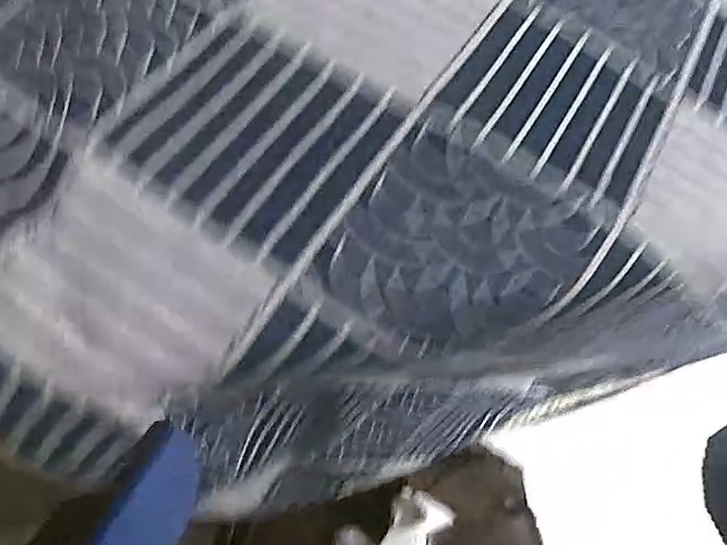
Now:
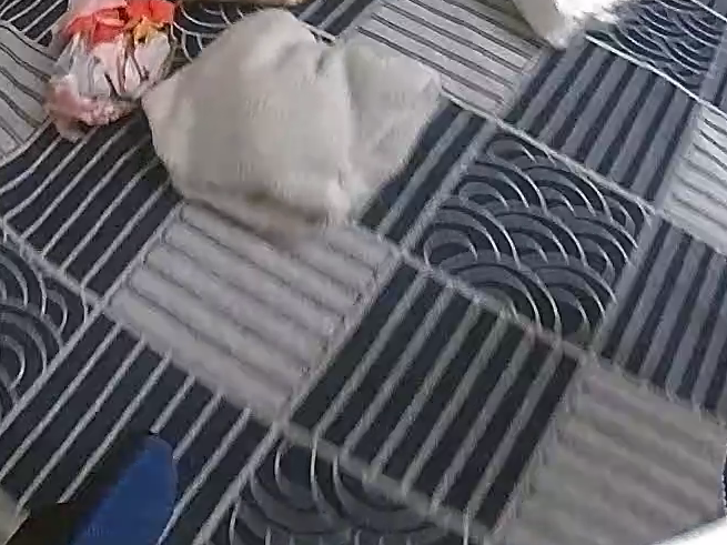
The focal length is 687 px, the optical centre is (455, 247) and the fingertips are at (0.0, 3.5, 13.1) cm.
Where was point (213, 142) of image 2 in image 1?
out of view
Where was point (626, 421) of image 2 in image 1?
[712, 157]
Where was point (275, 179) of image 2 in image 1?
out of view
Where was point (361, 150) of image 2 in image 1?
out of view
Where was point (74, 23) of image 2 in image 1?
out of view
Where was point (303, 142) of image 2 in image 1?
out of view
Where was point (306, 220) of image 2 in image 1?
out of view
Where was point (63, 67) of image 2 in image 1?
out of view
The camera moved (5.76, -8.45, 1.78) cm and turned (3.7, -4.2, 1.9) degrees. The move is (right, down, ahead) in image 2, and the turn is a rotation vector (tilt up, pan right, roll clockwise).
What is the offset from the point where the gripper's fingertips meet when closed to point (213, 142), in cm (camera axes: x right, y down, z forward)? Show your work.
Same point in image 1: out of view, so can't triangulate
Depth by eye ≈ 21.2 cm
Right of the camera ≈ -7.9 cm
Down from the camera ≈ -3.4 cm
From the fingertips = (right, down, depth) - fingertips = (-7.9, -3.4, 21.2) - (0.0, 3.5, 13.1) = (-7.9, -6.9, 8.1) cm
Between the fingers? no
